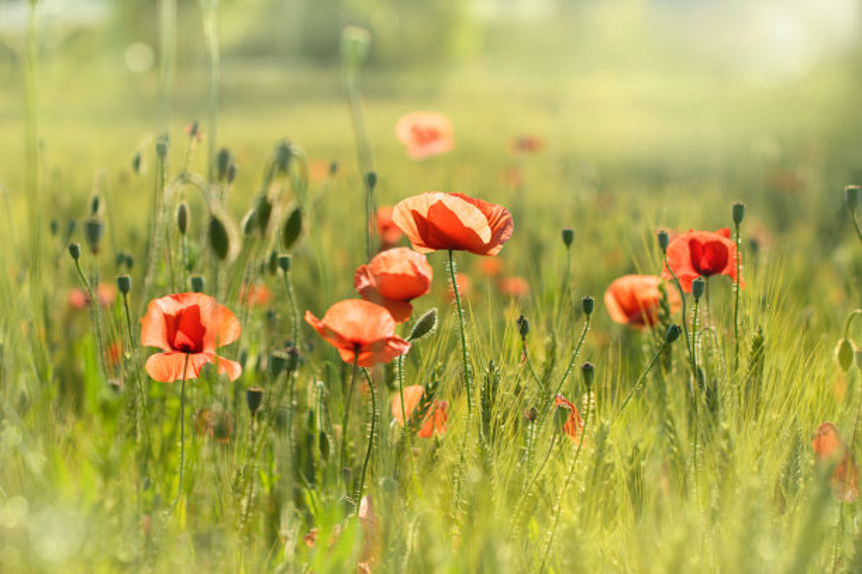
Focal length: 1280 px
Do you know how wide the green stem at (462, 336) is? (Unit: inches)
approx. 0.1 inches
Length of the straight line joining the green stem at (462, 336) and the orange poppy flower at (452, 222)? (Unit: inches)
approx. 2.8 inches
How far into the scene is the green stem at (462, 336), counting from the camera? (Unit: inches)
approx. 30.8 inches
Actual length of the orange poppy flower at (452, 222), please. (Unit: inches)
approx. 2.9 inches
